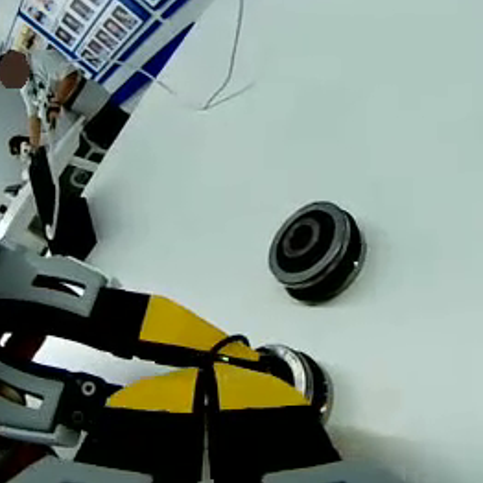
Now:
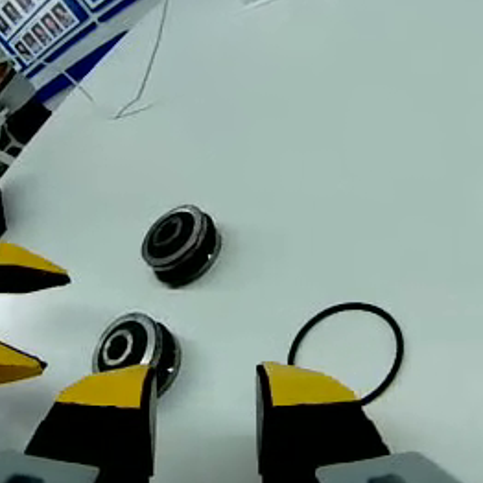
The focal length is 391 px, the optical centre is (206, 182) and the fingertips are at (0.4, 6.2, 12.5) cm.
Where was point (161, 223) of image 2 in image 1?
[290, 227]
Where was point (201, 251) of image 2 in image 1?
[347, 260]
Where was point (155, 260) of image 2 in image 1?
[290, 276]
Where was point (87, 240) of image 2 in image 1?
[196, 251]
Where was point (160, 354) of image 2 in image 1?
[311, 397]
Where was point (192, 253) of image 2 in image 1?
[337, 263]
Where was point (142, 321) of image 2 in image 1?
[284, 355]
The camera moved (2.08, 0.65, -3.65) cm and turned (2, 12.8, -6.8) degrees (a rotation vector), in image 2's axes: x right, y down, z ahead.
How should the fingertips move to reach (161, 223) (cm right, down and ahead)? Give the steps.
In image 1: (290, 227)
Lens distortion: small
Corrected for the turn = (290, 227) rotated by (-2, -12.8, 6.8) degrees = (195, 244)
Shift in x = 195 - 161 = 34 px
Pixels from centre = 195 - 206 = -11 px
Depth = (focal length · move right - pixels from centre · move ahead) / shift = (391 · 2.08 - (-11) · (-3.65)) / 34 = (813.28 - 40.15) / 34 = 773.13 / 34 = 22.7 cm
Right of the camera = (x - centre x) · depth / focal length = (161 - 206) · 22.7 / 391 = -2.6 cm
Down from the camera = (y - centre y) · depth / focal length = (223 - 182) · 22.7 / 391 = 2.4 cm
Offset = (right, down, depth) - fingertips = (-2.6, 2.4, 22.7) - (0.4, 6.2, 12.5) = (-3.0, -3.8, 10.2) cm
Between the fingers? no
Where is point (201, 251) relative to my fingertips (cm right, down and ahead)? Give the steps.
In image 1: (347, 260)
Lens distortion: too large to triangulate
Depth by eye ≈ 19.6 cm
Right of the camera = (x - centre x) · depth / focal length = (201 - 206) · 19.6 / 391 = -0.3 cm
Down from the camera = (y - centre y) · depth / focal length = (251 - 182) · 19.6 / 391 = 3.5 cm
Offset = (right, down, depth) - fingertips = (-0.3, 3.5, 19.6) - (0.4, 6.2, 12.5) = (-0.7, -2.7, 7.1) cm
Between the fingers? no
